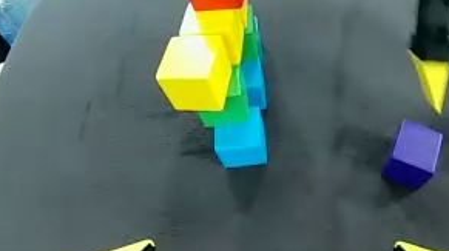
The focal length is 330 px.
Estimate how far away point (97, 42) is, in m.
0.312
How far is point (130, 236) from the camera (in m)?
0.208
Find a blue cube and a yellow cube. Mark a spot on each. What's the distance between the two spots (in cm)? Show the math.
Blue cube: pixel (238, 143), depth ~ 20.2 cm
Yellow cube: pixel (193, 68), depth ~ 15.8 cm
Offset across the image ~ 4.4 cm
Depth offset = 20.2 - 15.8 = 4.4 cm
Distance = sqrt(offset across the image**2 + depth offset**2) = sqrt(4.4**2 + 4.4**2) = 6.2 cm
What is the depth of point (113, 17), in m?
0.331
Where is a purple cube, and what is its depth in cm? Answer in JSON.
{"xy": [414, 159], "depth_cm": 18.7}
